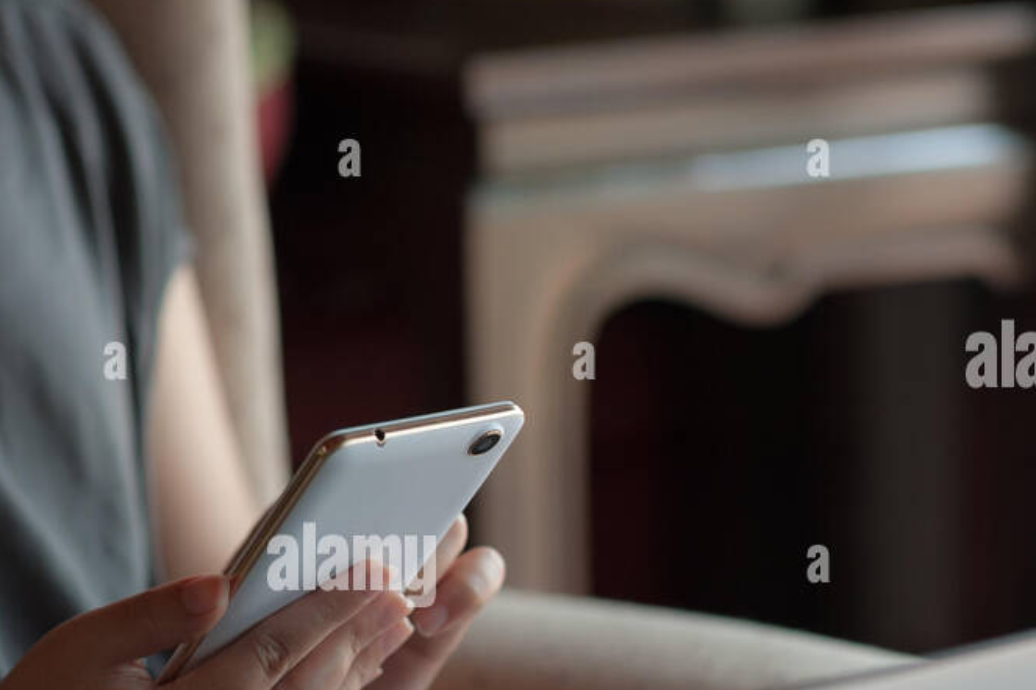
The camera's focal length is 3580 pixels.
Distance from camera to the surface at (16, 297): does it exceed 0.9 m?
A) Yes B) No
A
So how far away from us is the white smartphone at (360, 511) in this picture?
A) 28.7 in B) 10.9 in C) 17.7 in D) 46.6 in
D
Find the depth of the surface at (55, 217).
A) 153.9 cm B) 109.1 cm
A
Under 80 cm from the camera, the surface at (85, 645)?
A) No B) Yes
A
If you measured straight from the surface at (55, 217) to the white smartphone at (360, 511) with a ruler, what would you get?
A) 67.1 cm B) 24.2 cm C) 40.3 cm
C
